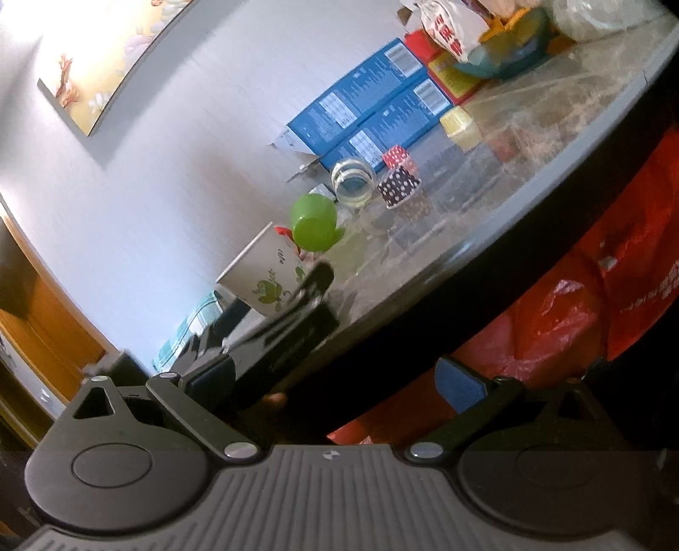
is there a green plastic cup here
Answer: Yes
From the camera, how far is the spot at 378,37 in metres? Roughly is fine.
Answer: 0.69 metres
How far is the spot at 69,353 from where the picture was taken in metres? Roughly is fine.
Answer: 1.30 metres
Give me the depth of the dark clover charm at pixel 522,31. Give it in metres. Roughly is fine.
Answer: Not in the image
